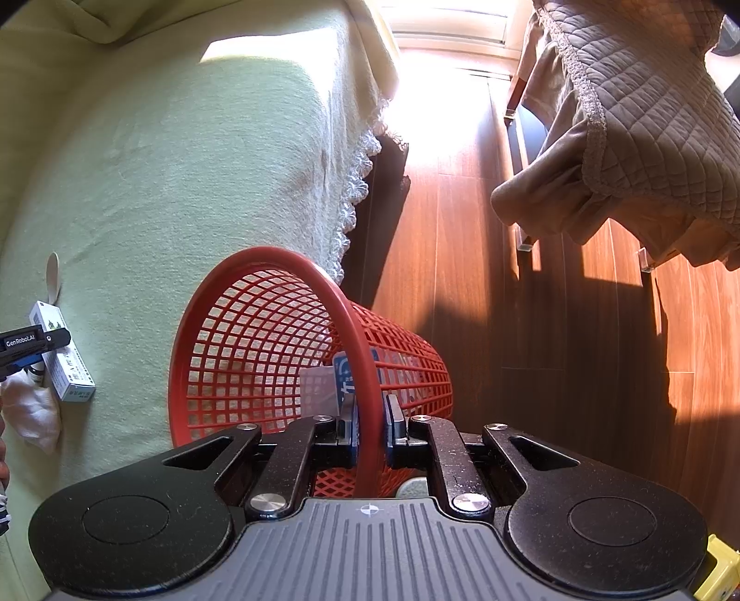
Operator: depth from camera for the surface at column 403, row 33
Robot: Close to 30.4 inches.
Operator: Q: distance between the surface at column 288, row 364 and the surface at column 410, row 150?
Robot: Somewhere around 26.1 inches.
Operator: depth from camera for the surface at column 410, row 150
Robot: Looks like 28.7 inches.
Operator: Compare the surface at column 115, row 130 with the surface at column 639, row 381: which one is closer to the camera?
Robot: the surface at column 115, row 130
Operator: Tell me how far into the scene the surface at column 288, row 364 sits, measured from the camera.
Robot: It's 10.0 inches away.
Operator: From the viewpoint of this shot, is the surface at column 473, row 56 under 22 inches away? Answer yes or no.
Robot: No.
Operator: Measure the surface at column 403, row 33 to the surface at column 473, row 56, straight line.
Robot: Roughly 8.8 inches in a straight line.
